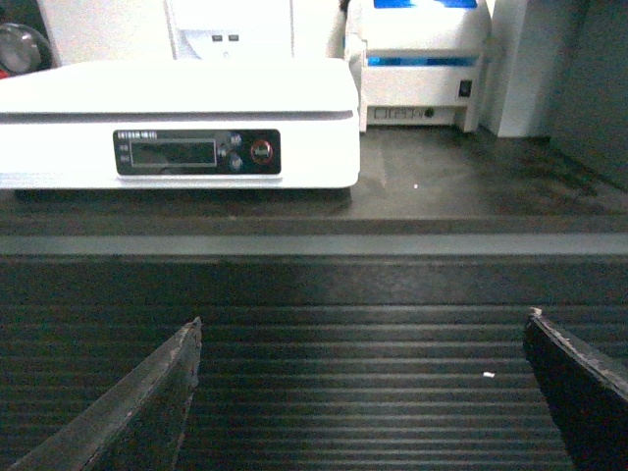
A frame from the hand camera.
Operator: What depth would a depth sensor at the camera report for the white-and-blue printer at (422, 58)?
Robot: approximately 50.1 cm
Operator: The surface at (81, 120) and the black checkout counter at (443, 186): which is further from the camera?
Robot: the black checkout counter at (443, 186)
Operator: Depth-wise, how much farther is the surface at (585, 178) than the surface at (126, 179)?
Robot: approximately 7.0 cm
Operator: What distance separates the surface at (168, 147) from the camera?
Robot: approximately 31.2 cm
